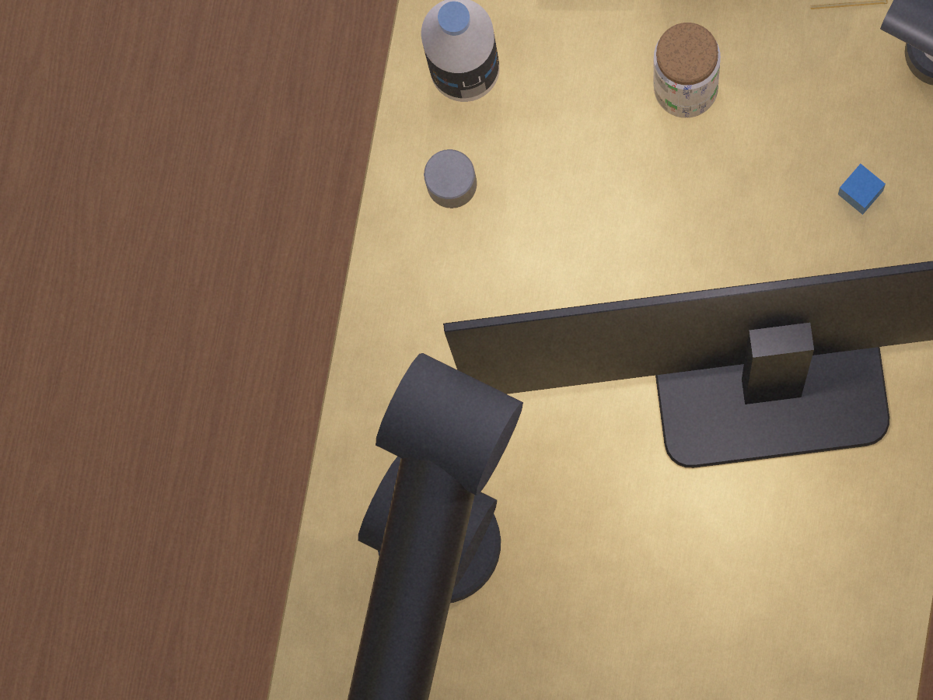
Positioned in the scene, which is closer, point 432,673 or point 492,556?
point 432,673

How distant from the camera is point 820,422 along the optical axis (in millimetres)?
3276

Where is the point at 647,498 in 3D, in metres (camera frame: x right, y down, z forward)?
(0.176, 0.145, 3.283)

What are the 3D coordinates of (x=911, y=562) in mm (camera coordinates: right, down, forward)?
(430, 205, 3258)

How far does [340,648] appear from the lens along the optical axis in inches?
128.91

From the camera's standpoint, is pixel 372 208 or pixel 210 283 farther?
pixel 210 283

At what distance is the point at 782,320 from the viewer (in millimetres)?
3000

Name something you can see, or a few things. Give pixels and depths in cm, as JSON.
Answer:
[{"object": "hex key", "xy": [848, 4], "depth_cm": 335.3}, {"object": "monitor", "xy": [725, 358], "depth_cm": 316.8}]

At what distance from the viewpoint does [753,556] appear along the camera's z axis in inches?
128.65

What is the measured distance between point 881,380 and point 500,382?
1.296ft

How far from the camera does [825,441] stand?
3273 mm

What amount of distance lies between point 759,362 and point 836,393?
10.04 inches

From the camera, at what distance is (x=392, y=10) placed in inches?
169.37

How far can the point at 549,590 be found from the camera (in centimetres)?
327.3

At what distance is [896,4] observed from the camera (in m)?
2.835

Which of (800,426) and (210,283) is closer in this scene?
(800,426)

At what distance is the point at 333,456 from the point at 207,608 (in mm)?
922

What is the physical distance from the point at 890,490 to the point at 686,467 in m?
0.198
